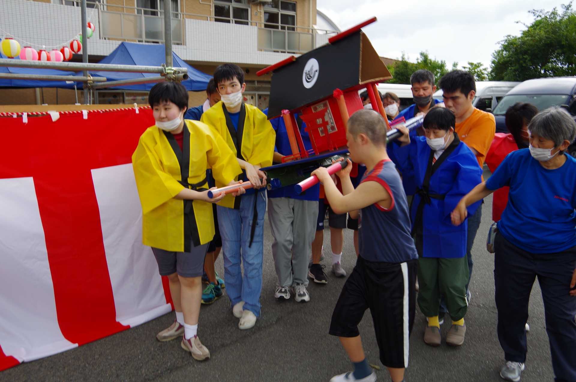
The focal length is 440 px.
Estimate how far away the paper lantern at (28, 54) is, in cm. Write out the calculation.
Edges: (19, 55), (38, 55)
Physical size ≈ 36.7 cm
Size in the image = 38 − 19 = 19 px
Depth = focal length × physical size ÷ size in the image = 440 × 36.7 ÷ 19 = 849.9 cm
